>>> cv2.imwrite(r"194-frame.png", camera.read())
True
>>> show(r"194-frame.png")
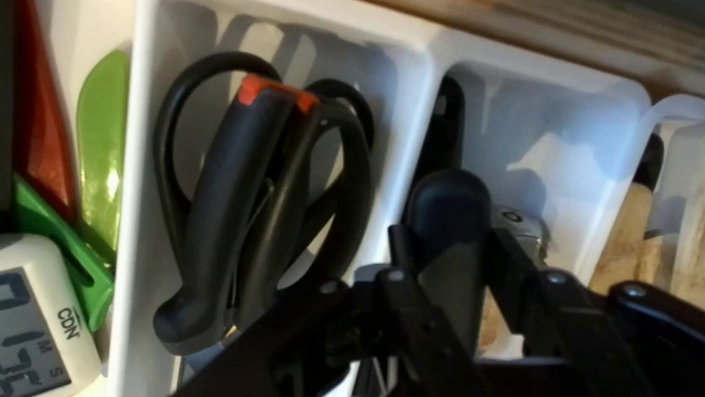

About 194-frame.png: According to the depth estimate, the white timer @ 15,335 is 18 cm from the camera.
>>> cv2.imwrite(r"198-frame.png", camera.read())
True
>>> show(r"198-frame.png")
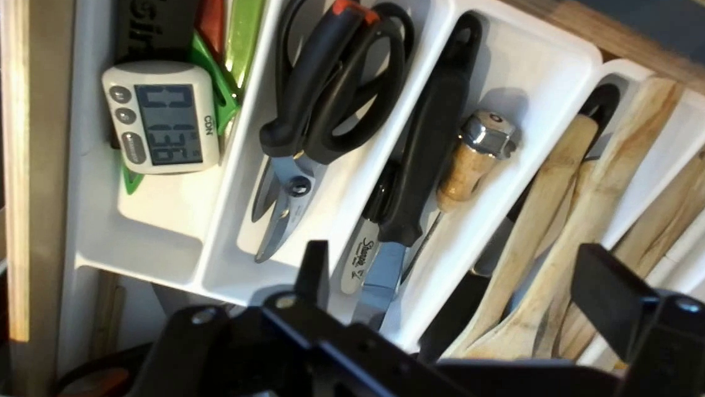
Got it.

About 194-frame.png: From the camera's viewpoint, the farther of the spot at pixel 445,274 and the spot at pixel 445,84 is the spot at pixel 445,84.
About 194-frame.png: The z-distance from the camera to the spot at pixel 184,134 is 16 cm.
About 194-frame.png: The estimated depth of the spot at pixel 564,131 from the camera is 21 cm.
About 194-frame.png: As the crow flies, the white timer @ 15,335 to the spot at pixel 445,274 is 17 cm.
